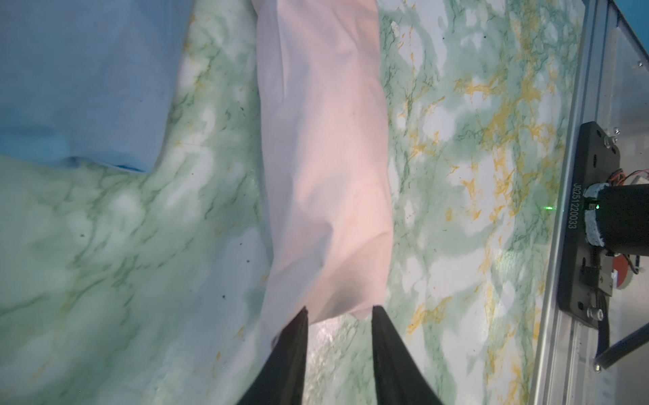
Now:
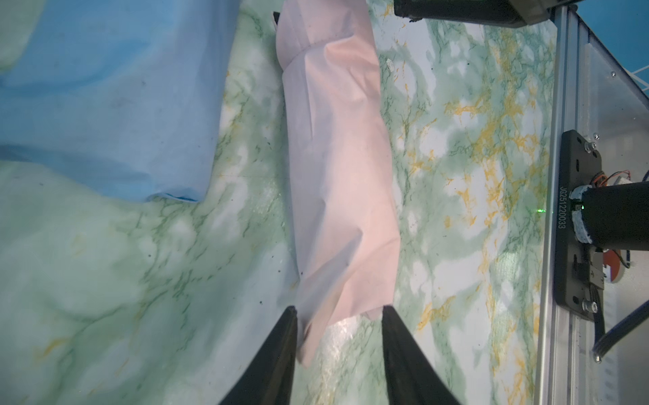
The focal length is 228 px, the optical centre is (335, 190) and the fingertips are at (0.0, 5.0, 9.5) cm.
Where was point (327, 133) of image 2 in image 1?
[301, 92]
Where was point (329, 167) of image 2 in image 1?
[302, 136]
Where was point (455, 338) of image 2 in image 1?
[449, 342]
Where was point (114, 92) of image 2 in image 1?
out of view
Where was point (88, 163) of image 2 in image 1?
out of view
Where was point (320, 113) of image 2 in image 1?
[295, 66]
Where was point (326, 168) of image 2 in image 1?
[298, 137]
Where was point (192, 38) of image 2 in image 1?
out of view
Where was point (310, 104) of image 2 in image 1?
[283, 55]
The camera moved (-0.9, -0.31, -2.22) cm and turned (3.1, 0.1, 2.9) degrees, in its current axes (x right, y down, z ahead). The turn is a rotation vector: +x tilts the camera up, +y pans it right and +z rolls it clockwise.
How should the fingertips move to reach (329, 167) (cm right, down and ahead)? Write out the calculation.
Same point in image 1: (302, 136)
Lens distortion: small
Without the rotation = (302, 136) rotated by (-3.1, -0.1, -2.9) degrees = (300, 151)
Parallax in x = 300 - 329 = -29 px
Pixels from centre = 300 - 335 = -35 px
Depth = (focal length * move right - pixels from centre * move ahead) / parallax = (228 * (-0.9) - (-35) * (-2.22)) / (-29) = (-205.2 - 77.7) / (-29) = -282.9 / (-29) = 9.8 cm
Right of the camera = (x - centre x) * depth / focal length = (329 - 335) * 9.8 / 228 = -0.3 cm
Down from the camera = (y - centre y) * depth / focal length = (167 - 190) * 9.8 / 228 = -1.0 cm
From the fingertips = (right, down, depth) - fingertips = (-0.3, -1.0, 9.8) - (0.0, 5.0, 9.5) = (-0.3, -6.0, 0.3) cm
Would the fingertips close on that exact spot? no
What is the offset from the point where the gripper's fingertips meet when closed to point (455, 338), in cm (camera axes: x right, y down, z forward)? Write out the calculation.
Same point in image 1: (449, 342)
Lens distortion: small
Without the rotation = (449, 342) rotated by (-3.1, -0.1, -2.9) degrees = (461, 354)
Parallax in y = 354 - 338 = 16 px
Pixels from centre = 354 - 190 = 164 px
Depth = (focal length * move down - pixels from centre * move ahead) / parallax = (228 * (-0.31) - 164 * (-2.22)) / 16 = (-70.68 - (-364.08)) / 16 = 293.4 / 16 = 18.3 cm
Right of the camera ~ 9.7 cm
Down from the camera ~ 11.2 cm
From the fingertips = (right, down, depth) - fingertips = (9.7, 11.2, 18.3) - (0.0, 5.0, 9.5) = (9.7, 6.2, 8.8) cm
Would the fingertips close on that exact spot? no
